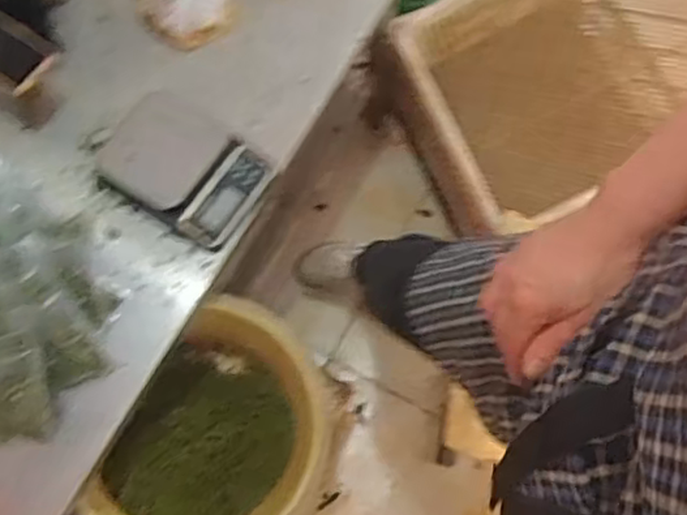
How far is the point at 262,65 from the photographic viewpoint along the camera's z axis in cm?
115.2

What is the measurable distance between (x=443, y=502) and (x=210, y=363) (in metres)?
0.500

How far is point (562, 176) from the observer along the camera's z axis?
139.0 centimetres

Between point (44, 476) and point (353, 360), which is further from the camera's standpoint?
point (353, 360)

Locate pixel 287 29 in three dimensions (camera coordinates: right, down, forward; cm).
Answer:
(-9.0, -36.6, 117.6)

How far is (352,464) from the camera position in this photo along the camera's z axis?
1.372 metres

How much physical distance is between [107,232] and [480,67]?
820mm

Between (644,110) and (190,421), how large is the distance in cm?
96.3

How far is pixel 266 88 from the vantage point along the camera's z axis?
1.136m

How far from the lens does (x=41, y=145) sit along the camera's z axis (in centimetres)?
114.2

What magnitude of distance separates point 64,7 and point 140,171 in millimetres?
366

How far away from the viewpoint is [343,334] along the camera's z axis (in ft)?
4.863

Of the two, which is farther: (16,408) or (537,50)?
(537,50)

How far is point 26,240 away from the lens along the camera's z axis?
939 millimetres

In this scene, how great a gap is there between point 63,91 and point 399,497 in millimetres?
910

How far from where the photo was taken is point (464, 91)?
146.3 cm

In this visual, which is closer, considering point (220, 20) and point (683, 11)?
point (220, 20)

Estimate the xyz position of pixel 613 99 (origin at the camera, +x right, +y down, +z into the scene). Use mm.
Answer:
(495, -290, 1353)

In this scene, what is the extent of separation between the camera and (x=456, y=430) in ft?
3.275

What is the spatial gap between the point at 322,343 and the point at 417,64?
571mm

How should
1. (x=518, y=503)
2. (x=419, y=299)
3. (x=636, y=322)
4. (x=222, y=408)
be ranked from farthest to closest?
(x=222, y=408) > (x=419, y=299) > (x=518, y=503) > (x=636, y=322)

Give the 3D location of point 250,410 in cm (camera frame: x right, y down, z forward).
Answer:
(-14.8, 24.3, 116.2)

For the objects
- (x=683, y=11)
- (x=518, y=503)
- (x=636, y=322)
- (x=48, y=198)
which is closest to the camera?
(x=636, y=322)
